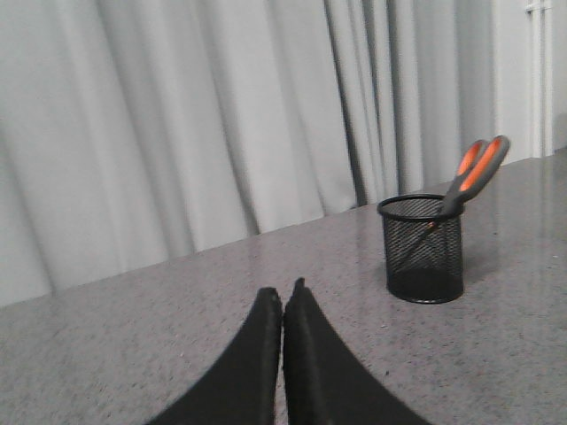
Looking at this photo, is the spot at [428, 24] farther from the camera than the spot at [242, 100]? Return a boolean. True
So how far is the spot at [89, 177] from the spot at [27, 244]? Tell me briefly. About 11.2 cm.
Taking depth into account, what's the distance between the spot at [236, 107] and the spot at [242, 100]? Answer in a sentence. My estimate is 1.5 cm.
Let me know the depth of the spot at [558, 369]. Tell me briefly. Estimated at 34.4 cm.
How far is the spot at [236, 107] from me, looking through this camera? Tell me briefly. About 67.7 cm.
